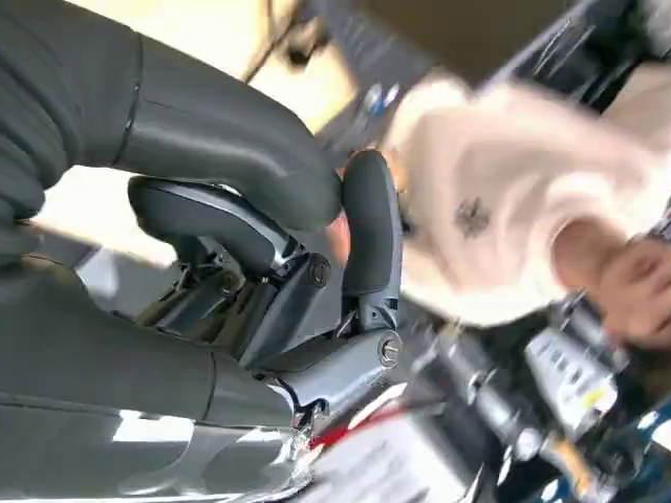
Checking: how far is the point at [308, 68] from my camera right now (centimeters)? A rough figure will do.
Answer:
roughly 47 centimeters
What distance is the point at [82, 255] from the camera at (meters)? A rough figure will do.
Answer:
roughly 1.54 meters
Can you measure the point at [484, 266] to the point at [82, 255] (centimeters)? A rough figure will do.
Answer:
roughly 134 centimeters
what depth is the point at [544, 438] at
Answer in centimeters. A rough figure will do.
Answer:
roughly 170 centimeters
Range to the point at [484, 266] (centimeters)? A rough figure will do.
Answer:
roughly 77 centimeters
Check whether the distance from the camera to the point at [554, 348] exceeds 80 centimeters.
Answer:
yes
